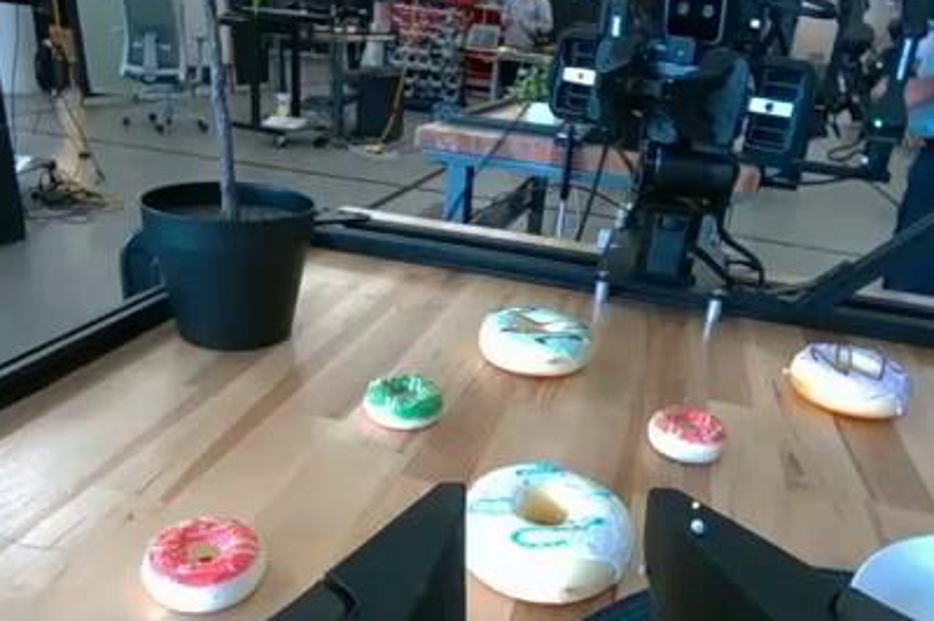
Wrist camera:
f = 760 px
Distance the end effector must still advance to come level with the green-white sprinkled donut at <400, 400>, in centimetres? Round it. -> Around 35 cm.
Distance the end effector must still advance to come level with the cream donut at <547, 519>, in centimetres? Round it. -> Around 23 cm.
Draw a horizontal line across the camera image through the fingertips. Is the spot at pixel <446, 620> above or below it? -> Below.
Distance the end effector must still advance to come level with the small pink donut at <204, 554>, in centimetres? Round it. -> Around 18 cm.
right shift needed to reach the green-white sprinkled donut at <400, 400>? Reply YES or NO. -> NO.
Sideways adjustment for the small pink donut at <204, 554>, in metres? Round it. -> 0.14 m left.
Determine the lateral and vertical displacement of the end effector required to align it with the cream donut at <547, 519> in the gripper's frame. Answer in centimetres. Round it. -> 1 cm right, 13 cm down.
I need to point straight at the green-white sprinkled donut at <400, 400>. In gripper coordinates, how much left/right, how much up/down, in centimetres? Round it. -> 8 cm left, 11 cm down.
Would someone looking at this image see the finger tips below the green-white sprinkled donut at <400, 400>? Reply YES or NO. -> YES.
